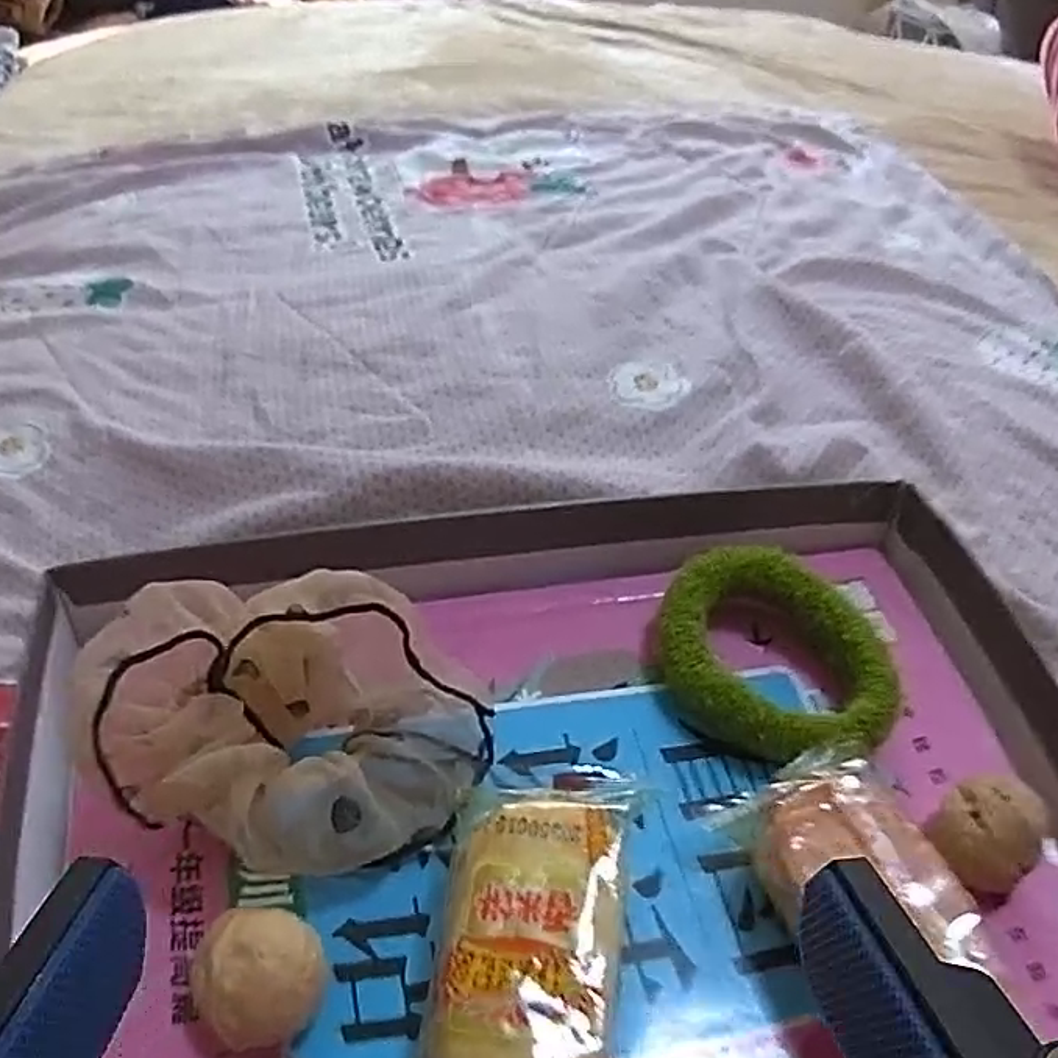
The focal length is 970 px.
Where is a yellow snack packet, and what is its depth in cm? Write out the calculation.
Location: (517, 971)
Edges: (442, 943), (617, 960)
Span in the image = sqrt((617 - 442)^2 + (960 - 943)^2) = 176 px
True span: about 4.0 cm
Depth = focal length * true span / span in the image = 970 * 4.0 / 176 = 22.0 cm
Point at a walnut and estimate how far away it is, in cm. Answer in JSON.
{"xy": [261, 976], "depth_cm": 20.3}
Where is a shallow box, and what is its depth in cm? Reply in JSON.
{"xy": [1041, 662], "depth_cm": 27.0}
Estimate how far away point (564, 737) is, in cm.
28.5
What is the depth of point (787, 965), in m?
0.233
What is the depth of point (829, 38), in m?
1.184
